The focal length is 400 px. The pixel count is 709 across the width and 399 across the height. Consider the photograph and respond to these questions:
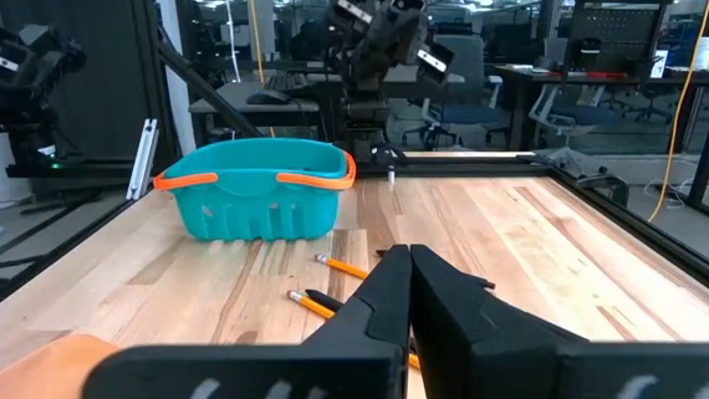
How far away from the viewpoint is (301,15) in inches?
142.62

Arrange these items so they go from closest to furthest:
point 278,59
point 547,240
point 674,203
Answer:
point 547,240, point 674,203, point 278,59

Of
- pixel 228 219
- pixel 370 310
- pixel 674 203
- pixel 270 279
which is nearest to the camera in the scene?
pixel 370 310

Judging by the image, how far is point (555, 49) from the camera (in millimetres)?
2625

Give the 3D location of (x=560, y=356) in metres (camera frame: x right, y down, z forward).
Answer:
(0.019, 0.014, 0.036)

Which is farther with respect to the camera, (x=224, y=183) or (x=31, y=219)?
(x=31, y=219)

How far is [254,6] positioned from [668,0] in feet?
10.045

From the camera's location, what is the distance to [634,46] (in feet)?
6.697

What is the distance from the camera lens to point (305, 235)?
520 mm

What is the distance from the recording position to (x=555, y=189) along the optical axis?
69.7cm

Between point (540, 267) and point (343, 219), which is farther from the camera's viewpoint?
point (343, 219)

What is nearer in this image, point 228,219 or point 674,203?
point 228,219

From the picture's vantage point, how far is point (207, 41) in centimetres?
364.5

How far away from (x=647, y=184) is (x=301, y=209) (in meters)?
3.617

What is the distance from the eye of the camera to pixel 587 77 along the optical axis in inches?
84.18

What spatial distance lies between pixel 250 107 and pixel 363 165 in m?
0.501

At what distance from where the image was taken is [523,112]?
10.106 ft

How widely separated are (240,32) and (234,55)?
0.675 feet

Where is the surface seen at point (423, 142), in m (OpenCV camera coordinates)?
(0.605, -0.499, 3.484)

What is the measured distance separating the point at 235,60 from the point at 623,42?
10.016ft

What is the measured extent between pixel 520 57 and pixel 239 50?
2.569 meters

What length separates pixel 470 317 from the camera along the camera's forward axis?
0.066 m

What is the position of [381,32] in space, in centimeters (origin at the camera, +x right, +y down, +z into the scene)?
(3.6, -22.0, 52.5)
